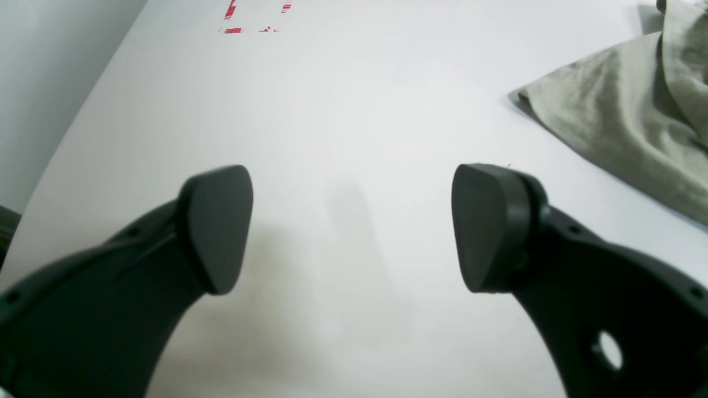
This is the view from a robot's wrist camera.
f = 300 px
Input: camera distance: the surface at x=683, y=31 less than the surface at x=362, y=348? True or false?
Output: false
Input: Which is closer: the surface at x=198, y=41, the surface at x=114, y=166?
Output: That's the surface at x=114, y=166.
Input: Which is further off, the surface at x=135, y=176 or the surface at x=579, y=88?
Output: It's the surface at x=135, y=176.
